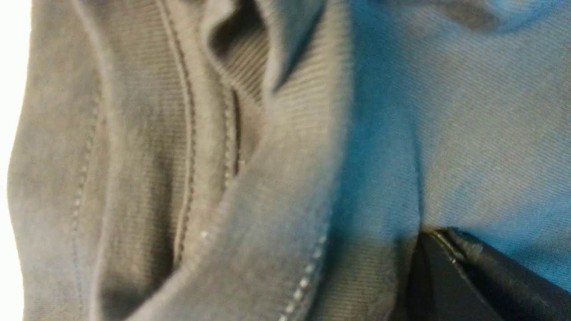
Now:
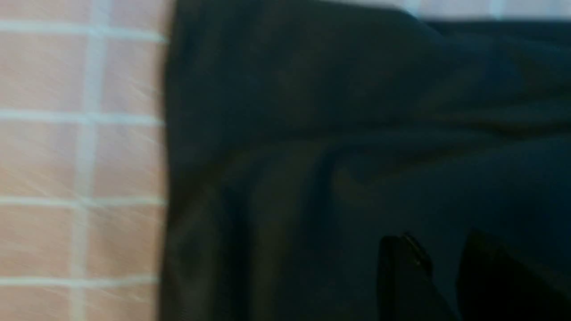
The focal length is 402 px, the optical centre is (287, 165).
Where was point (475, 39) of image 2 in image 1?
out of view
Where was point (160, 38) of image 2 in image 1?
out of view
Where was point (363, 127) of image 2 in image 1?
out of view
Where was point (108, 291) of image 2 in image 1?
out of view
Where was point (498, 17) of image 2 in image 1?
out of view
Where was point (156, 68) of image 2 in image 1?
out of view
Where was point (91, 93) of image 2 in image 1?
out of view
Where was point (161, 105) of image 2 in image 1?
out of view
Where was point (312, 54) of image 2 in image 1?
out of view
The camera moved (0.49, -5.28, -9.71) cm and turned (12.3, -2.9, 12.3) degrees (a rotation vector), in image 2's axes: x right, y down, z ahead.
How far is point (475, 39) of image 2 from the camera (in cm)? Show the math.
In image 1: out of view, so can't triangulate
Depth by eye ≈ 20.5 cm
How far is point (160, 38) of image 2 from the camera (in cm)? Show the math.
In image 1: out of view, so can't triangulate
Depth by eye ≈ 17.9 cm
